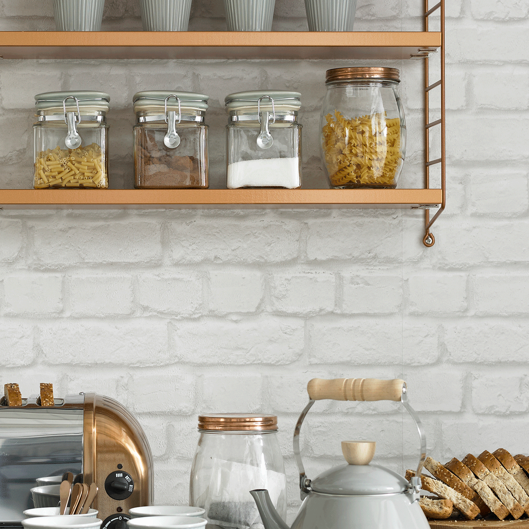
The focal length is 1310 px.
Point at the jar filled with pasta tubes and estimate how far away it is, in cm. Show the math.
Location: (363, 127)
Edge pixels: (362, 66), (363, 185)
Apparent span = sqrt((363 - 362)**2 + (185 - 66)**2) = 119 px
Physical span ~ 15.7 cm
Depth = focal length * physical span / apparent span = 1310 * 15.7 / 119 = 172.8 cm
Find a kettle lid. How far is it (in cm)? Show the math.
Location: (359, 474)
Edge pixels: (314, 478), (404, 478)
Apparent span = 404 - 314 = 90 px
Physical span ~ 10.1 cm
Depth = focal length * physical span / apparent span = 1310 * 10.1 / 90 = 147.0 cm
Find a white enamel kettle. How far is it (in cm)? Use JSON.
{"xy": [355, 524], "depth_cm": 143.2}
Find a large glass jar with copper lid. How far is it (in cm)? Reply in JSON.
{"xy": [230, 498], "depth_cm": 156.7}
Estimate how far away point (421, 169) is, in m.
1.864
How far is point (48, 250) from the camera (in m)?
1.858
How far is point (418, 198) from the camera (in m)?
1.734
